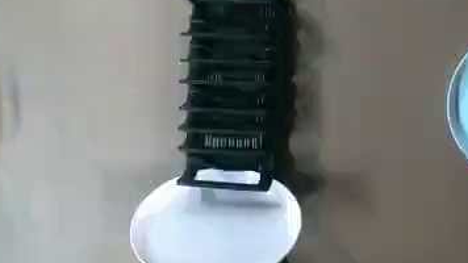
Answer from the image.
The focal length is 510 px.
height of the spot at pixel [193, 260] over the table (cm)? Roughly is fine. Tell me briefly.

It's 12 centimeters up.

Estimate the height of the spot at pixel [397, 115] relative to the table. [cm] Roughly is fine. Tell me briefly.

It's 0 centimeters up.

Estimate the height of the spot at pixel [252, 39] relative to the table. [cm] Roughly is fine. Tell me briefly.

Its height is 4 centimeters.

